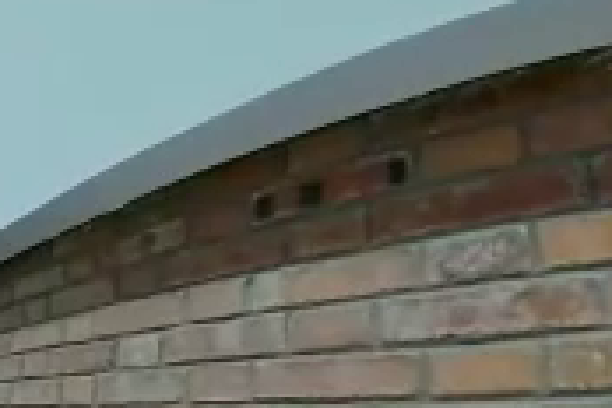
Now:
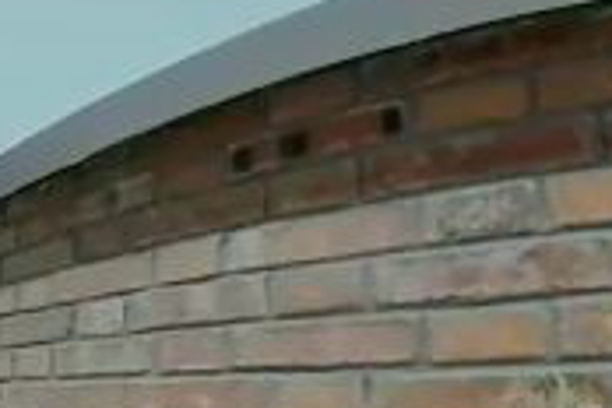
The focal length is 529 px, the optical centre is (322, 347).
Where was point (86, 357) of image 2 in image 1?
[125, 386]
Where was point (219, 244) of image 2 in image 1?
[243, 285]
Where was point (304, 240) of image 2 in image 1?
[319, 282]
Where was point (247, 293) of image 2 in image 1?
[268, 331]
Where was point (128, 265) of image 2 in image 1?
[162, 303]
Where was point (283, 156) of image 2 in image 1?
[300, 204]
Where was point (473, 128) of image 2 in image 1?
[471, 175]
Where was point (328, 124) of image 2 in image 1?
[341, 174]
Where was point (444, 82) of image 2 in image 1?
[445, 132]
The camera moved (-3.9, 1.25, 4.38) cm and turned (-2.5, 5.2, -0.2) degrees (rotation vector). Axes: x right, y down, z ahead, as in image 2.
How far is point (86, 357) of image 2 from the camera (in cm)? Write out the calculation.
Match in image 1: (125, 386)
Lens distortion: too large to triangulate
Depth ≈ 72.8 cm
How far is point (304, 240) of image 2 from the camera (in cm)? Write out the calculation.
Match in image 1: (319, 282)
Lens distortion: small
With the camera's turn undone = (319, 282) rotated by (2.5, -5.2, 0.2) degrees = (271, 258)
Shift in x = 271 − 304 = -33 px
Pixels from centre = 271 − 322 = -51 px
Depth = (focal length × move right − pixels from centre × move ahead) / shift = (529 × (-3.9) − (-51) × 4.38) / (-33) = (-2063.1 − (-223.38)) / (-33) = -1839.72 / (-33) = 55.7 cm
